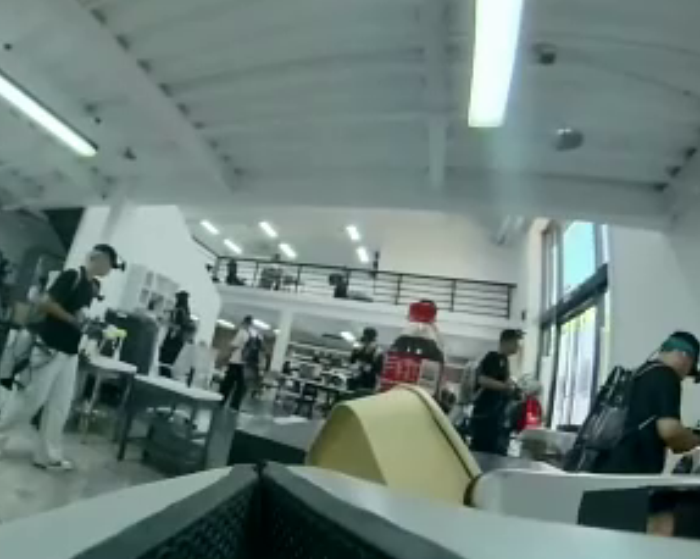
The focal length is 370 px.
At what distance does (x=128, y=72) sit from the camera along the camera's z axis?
195.7 centimetres

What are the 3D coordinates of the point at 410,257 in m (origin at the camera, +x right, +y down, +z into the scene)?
(0.874, -0.311, 5.414)

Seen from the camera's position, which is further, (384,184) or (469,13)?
(384,184)

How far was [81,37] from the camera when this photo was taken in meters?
1.57

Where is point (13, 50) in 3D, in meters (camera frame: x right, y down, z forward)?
(-2.310, -1.749, 1.681)

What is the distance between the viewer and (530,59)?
189.8cm

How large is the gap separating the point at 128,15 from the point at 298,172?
193.0 cm

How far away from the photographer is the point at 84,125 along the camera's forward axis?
265.2 cm

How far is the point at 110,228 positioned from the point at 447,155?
11.232 ft

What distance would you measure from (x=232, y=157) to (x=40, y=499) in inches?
120.37

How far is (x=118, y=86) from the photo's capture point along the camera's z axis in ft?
7.23

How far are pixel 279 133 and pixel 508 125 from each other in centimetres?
166.1

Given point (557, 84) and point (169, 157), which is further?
point (169, 157)

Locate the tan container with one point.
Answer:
(398,443)

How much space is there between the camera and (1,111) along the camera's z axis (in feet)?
7.62

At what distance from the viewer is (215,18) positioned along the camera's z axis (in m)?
1.72

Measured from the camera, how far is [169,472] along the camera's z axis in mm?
2639

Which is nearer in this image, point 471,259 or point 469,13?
point 469,13
